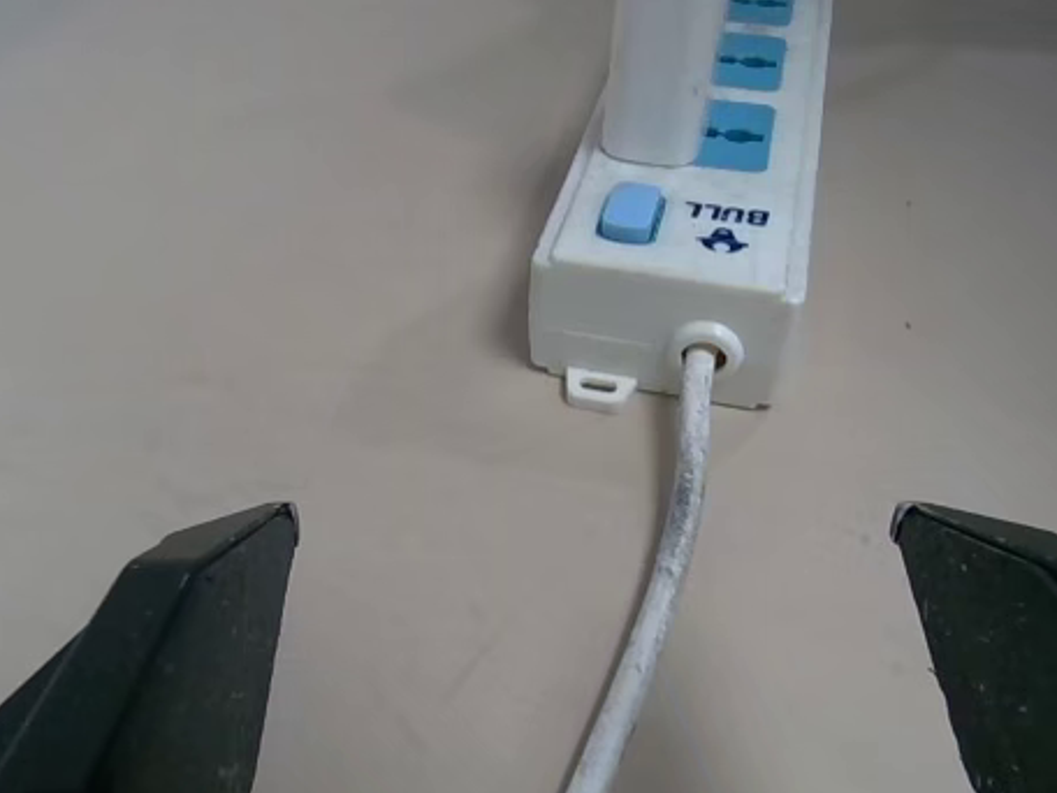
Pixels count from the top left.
Give your best guess for how wide the blue switch is. (Unit: centimetres)

1.2 cm

Give the depth of the blue switch relative to the camera.
1) 18.6 cm
2) 1.9 cm
3) 8.8 cm
4) 4.1 cm

1

